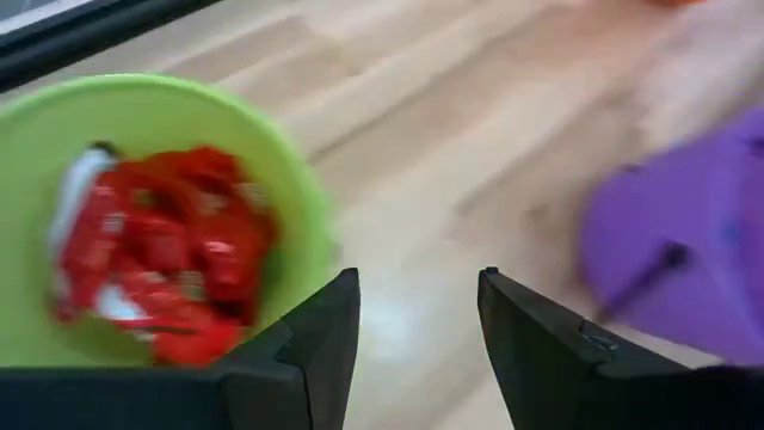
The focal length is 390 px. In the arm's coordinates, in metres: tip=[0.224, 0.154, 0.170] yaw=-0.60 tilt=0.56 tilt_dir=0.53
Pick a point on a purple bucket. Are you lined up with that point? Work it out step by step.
Purple bucket: pixel (683, 201)
Where the gripper would land: (335, 280)
Error right in the picture: about 0.197 m
Error up in the picture: about 0.047 m
Picture right, in the arm's axes = (cos(yaw), sin(yaw)) = (cos(-0.60), sin(-0.60)) = (0.825, -0.565)
Picture up, in the arm's axes = (-sin(yaw), cos(yaw)) = (0.565, 0.825)
Move = error right * picture right + error up * picture up = 0.197 * (0.825, -0.565) + 0.047 * (0.565, 0.825) = (0.189, -0.073) m
New position = tip + move = (0.224, 0.154) + (0.189, -0.073) = (0.413, 0.081) m
Length of the move = sqrt(0.189^2 + (-0.073)^2) = 0.203 m
Lined up (within 0.02 m)? 0.203 >= 0.02, so no
